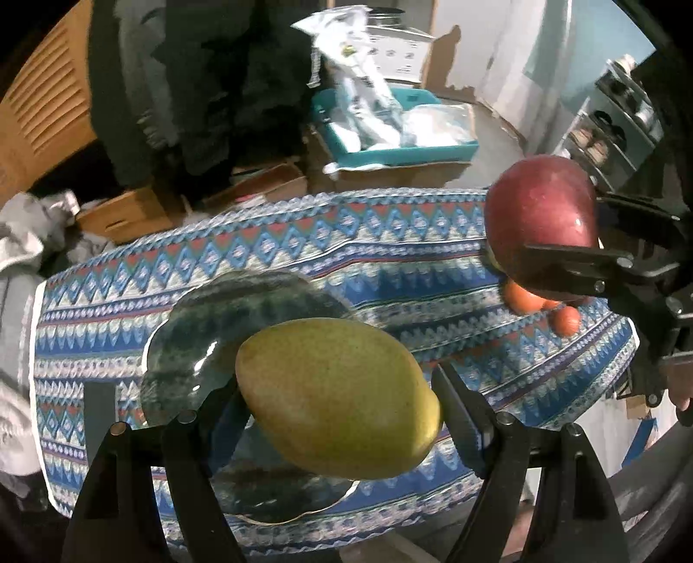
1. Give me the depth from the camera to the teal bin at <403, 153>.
Estimated at 46.0 centimeters.
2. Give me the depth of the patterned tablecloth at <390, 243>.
Estimated at 32.2 centimeters.
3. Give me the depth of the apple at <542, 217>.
Estimated at 8.4 centimeters.
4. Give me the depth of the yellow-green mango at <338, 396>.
Estimated at 7.3 centimeters.
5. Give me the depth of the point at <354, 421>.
Estimated at 7.1 centimeters.
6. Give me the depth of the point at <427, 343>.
Estimated at 27.3 centimeters.
